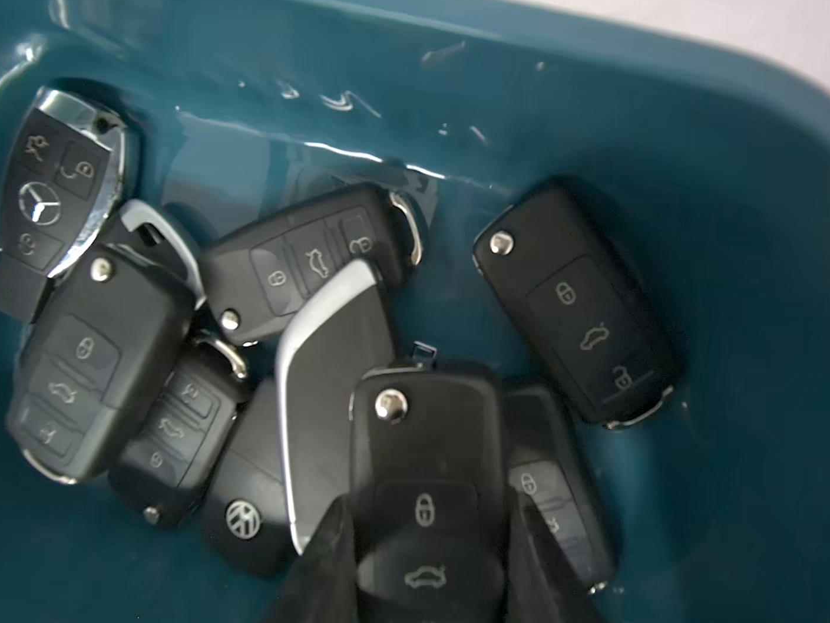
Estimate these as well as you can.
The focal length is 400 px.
Which is closest to the camera between the three-button flip key @ (x=160, y=473) and the black car key @ (x=576, y=306)?
=> The black car key.
Give an estimate of the overall length of the black car key @ (x=576, y=306).
=> 67 mm.
Would you mind estimating how wide the black car key @ (x=576, y=306) is?
=> 32 mm.
